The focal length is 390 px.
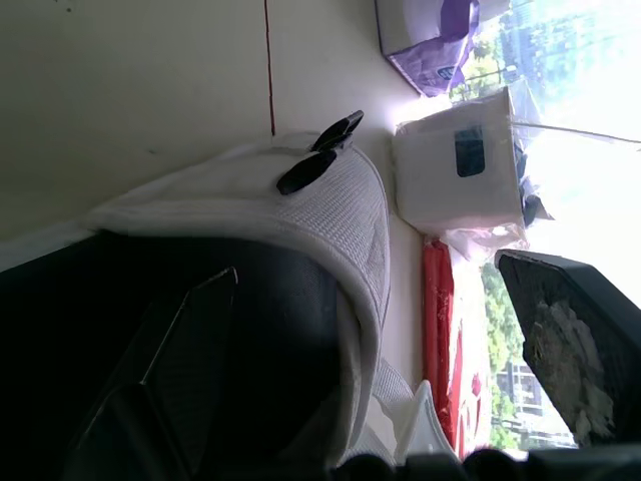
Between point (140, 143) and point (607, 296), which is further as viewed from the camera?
point (140, 143)

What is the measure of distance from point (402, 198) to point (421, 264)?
0.089 metres

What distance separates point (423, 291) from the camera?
40.9 centimetres

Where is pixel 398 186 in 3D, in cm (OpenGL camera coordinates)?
(7.1, 5.1, -35.9)

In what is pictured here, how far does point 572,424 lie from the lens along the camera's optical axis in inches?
2.80

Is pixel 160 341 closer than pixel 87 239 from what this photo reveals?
Yes

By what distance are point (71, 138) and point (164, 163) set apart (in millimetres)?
29

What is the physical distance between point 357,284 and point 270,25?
165 mm

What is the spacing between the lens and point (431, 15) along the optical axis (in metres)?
0.319

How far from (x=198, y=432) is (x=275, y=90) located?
6.60 inches

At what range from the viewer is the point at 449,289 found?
0.401m

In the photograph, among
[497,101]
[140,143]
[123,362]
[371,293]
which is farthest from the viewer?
[497,101]

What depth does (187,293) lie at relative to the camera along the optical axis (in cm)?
7.8

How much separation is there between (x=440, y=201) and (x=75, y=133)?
0.289m

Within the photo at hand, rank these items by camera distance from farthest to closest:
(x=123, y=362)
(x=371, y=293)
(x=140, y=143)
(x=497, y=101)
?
(x=497, y=101) > (x=140, y=143) > (x=371, y=293) > (x=123, y=362)

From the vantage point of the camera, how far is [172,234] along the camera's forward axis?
0.286ft

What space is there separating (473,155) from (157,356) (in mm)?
315

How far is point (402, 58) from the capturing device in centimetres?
34.9

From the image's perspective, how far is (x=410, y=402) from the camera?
0.754 ft

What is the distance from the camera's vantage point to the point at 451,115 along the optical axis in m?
0.330

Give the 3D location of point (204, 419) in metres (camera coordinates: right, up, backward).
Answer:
(-0.023, -0.035, -0.076)

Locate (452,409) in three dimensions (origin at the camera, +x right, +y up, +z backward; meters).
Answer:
(0.128, -0.163, -0.380)
